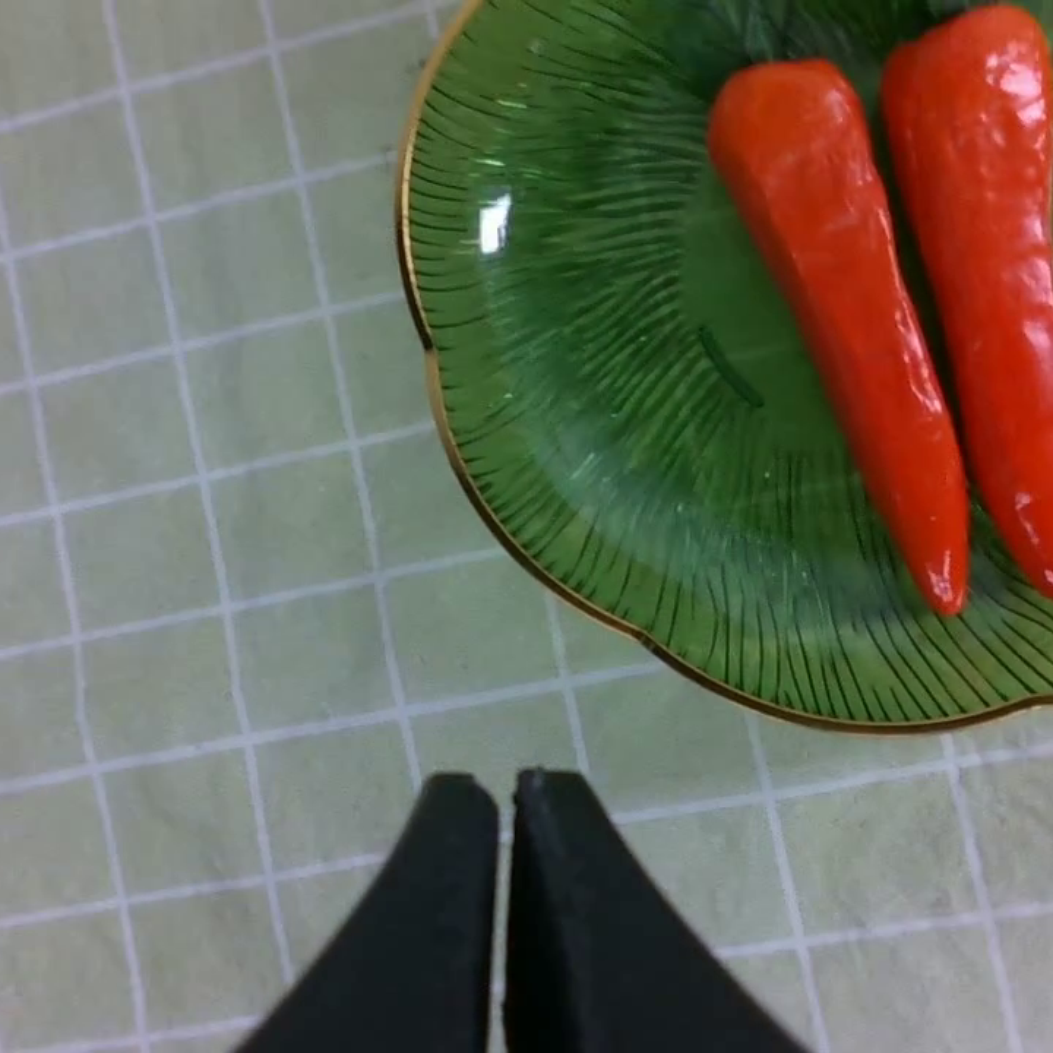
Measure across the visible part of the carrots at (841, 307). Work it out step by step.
Actual span ≈ 14.1 cm
Edges: (766, 66), (935, 609)
Span in the image = √((935 − 766)² + (609 − 66)²) = 569 px
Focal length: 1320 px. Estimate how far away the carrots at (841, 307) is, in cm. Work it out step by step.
Distance = focal length × actual span ÷ span in the image = 1320 × 14.1 ÷ 569 = 32.7 cm
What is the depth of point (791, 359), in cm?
35.7
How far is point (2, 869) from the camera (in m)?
0.40
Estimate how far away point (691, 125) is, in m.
0.36
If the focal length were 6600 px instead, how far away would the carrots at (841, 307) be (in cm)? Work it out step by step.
Distance = focal length × actual span ÷ span in the image = 6600 × 14.1 ÷ 569 = 163.6 cm
